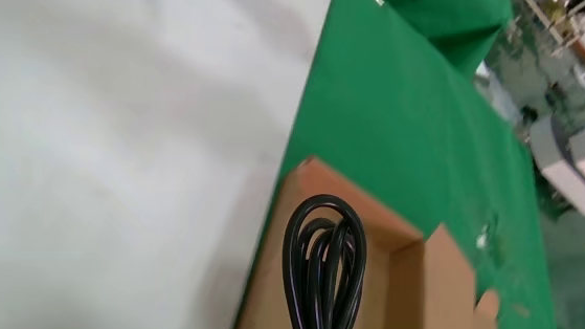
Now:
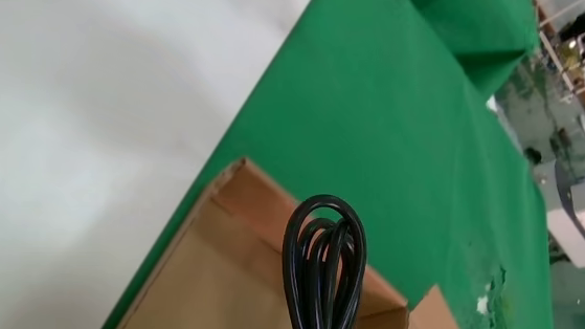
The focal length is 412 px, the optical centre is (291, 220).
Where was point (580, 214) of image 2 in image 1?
[581, 163]
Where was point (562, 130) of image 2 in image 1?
[556, 84]
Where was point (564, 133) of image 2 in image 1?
[558, 87]
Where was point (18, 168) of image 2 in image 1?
[191, 179]
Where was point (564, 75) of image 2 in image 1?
[552, 30]
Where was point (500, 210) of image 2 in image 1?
[489, 168]
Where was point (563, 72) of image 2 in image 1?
[550, 27]
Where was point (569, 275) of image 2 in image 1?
[578, 222]
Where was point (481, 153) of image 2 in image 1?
[468, 124]
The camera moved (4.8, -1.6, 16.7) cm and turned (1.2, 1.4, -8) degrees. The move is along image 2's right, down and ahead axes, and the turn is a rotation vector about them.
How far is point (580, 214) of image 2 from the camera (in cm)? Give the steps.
In image 1: (581, 163)
Lens distortion: small
Without the rotation = (581, 163) rotated by (-1.2, -1.4, 8) degrees = (570, 212)
Shift in x = 570 − 580 = -10 px
Pixels from centre = 570 − 291 = 279 px
Depth = (focal length × move right − pixels from centre × move ahead) / shift = (412 × 4.8 − 279 × 16.7) / (-10) = (1977.6 − 4659.3) / (-10) = -2681.7 / (-10) = 268.2 cm
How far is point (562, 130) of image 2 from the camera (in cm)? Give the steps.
In image 1: (556, 84)
Lens distortion: small
Without the rotation = (556, 84) rotated by (-1.2, -1.4, 8) degrees = (556, 132)
Shift in x = 556 − 562 = -6 px, too small to triangulate
Depth by eye ≈ 432.1 cm
